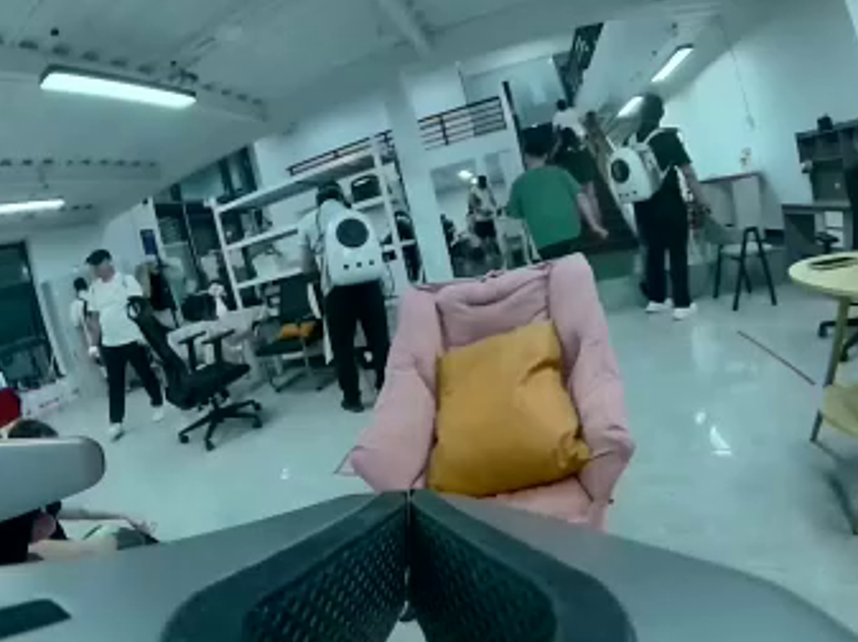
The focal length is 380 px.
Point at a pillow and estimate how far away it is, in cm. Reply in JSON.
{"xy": [510, 426], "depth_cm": 81.3}
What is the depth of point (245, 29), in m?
2.235
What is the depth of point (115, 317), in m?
2.716
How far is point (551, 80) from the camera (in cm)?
503.8
